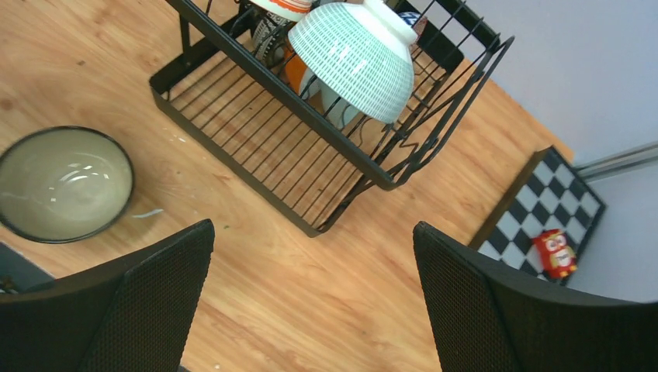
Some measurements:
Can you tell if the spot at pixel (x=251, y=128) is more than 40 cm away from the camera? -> Yep.
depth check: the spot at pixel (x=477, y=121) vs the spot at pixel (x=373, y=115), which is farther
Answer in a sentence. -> Checking the spot at pixel (x=477, y=121) against the spot at pixel (x=373, y=115), the farther from the camera turns out to be the spot at pixel (x=477, y=121).
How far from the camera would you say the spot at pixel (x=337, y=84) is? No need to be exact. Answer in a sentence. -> Along the camera's viewing axis, the spot at pixel (x=337, y=84) is 23 cm out.
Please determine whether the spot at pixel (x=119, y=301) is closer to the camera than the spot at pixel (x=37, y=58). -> Yep.
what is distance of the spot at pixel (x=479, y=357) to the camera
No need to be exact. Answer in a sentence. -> Seen from the camera, the spot at pixel (x=479, y=357) lies at a depth of 9 cm.
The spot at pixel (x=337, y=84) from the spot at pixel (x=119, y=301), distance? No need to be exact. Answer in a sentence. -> Measured point to point, the spot at pixel (x=337, y=84) and the spot at pixel (x=119, y=301) are 18 cm apart.
